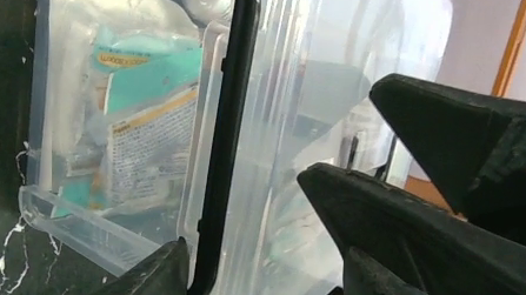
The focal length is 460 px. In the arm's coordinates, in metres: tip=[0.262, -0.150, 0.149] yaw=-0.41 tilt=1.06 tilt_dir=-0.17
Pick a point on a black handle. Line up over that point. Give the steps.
Black handle: at (237, 65)
Going straight down, the gripper lands at: (246, 243)
Offset right in the picture: about 0.006 m
Offset up in the picture: about 0.058 m
Picture right, in the arm's axes = (cos(yaw), sin(yaw)) = (cos(-0.41), sin(-0.41)) = (0.917, -0.399)
Picture up, in the arm's axes = (-sin(yaw), cos(yaw)) = (0.399, 0.917)
Move = offset right * picture right + offset up * picture up = 0.006 * (0.917, -0.399) + 0.058 * (0.399, 0.917) = (0.029, 0.051) m
New position = tip + move = (0.262, -0.150) + (0.029, 0.051) = (0.291, -0.099) m
Length of the move = sqrt(0.029^2 + 0.051^2) = 0.059 m
Lined up before moving (within 0.02 m)? 0.059 >= 0.02, so no
